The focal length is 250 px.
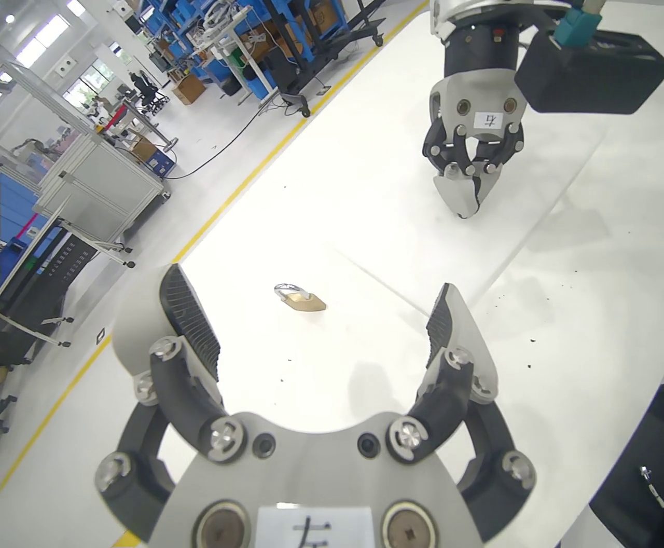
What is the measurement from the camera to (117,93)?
4.986m

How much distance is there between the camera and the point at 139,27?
4.677m

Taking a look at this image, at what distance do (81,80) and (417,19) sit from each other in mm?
7423

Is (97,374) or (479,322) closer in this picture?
(479,322)

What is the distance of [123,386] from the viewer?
5.370ft

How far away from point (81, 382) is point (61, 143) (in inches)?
90.09

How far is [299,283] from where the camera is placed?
34.3 centimetres

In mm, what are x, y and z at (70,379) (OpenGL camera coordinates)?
(-2255, -933, -2048)

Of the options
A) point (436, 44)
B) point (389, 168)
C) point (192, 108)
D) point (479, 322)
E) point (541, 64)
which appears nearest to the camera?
point (541, 64)

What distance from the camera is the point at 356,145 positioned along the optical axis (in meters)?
0.422

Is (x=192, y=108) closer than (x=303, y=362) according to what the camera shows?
No

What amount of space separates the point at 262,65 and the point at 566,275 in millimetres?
3455

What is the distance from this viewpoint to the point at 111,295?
2365 millimetres

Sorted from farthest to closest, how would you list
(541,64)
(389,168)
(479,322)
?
(389,168) → (479,322) → (541,64)

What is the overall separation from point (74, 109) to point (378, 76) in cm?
346.8

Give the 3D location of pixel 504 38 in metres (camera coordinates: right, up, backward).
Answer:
(0.140, 0.182, -0.172)

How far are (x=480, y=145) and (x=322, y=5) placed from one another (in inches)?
131.53

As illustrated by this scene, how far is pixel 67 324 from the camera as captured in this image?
2.595 metres

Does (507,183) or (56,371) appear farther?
(56,371)

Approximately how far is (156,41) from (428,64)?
7.423m

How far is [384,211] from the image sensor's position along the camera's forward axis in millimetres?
330

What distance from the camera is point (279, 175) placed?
488 millimetres

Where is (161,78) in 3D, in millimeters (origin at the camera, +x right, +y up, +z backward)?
(-3786, 4598, -5465)
